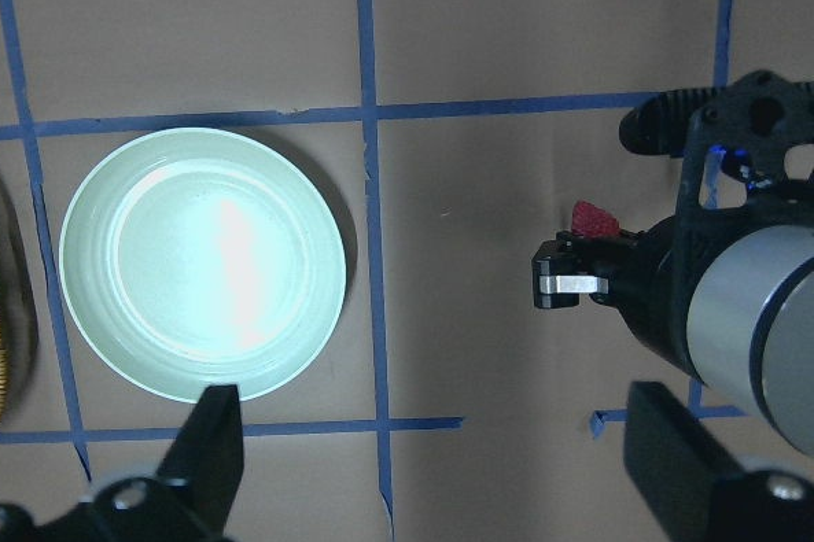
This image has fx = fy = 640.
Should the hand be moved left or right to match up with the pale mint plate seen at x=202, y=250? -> left
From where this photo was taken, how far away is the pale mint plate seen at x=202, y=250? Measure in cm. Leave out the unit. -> 45.6
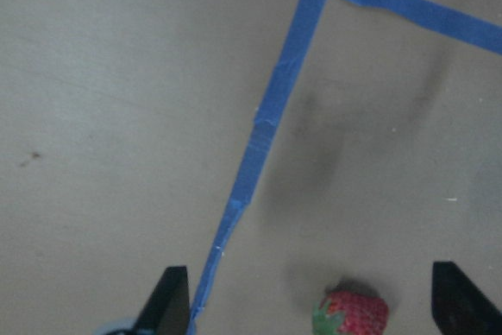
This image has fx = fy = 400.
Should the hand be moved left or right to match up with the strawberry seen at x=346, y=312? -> right
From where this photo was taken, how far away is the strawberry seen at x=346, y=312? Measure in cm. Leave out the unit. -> 17.7
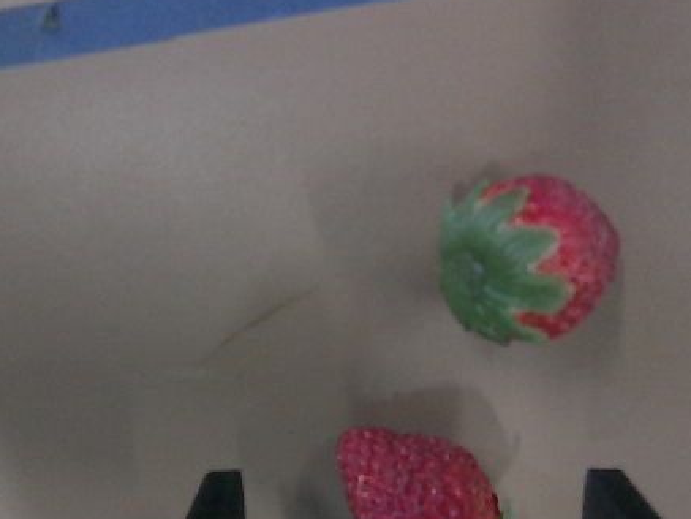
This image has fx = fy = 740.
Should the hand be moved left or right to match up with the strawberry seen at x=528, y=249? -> right
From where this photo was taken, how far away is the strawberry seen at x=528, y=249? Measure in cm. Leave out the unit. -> 12.3
